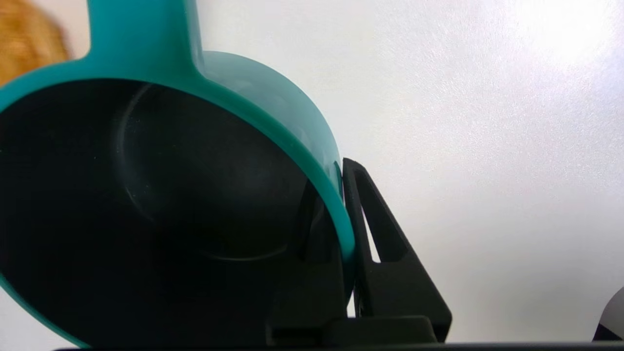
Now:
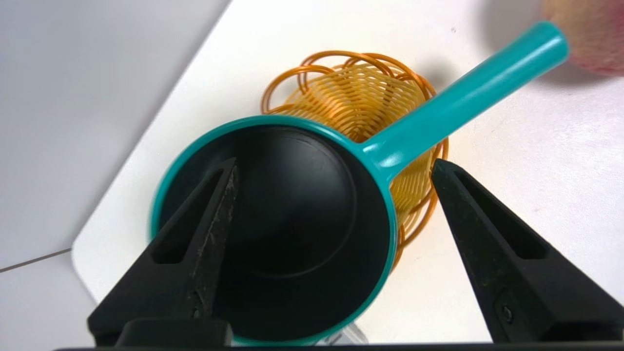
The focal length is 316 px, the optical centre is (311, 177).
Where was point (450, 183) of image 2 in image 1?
on the gripper
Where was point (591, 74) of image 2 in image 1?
out of view
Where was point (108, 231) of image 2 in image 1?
out of view
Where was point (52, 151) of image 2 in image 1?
out of view
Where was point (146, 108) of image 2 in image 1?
out of view
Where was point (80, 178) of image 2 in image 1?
out of view
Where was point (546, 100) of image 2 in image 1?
out of view
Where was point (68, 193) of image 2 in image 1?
out of view
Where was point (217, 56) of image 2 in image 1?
out of view
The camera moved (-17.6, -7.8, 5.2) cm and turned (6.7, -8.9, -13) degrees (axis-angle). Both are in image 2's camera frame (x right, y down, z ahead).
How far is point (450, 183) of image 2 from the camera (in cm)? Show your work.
Match in image 1: it moves with the camera, so can't triangulate
Depth by eye ≈ 10.8 cm
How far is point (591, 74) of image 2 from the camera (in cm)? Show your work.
Match in image 1: out of view, so can't triangulate
Depth by eye ≈ 17.0 cm
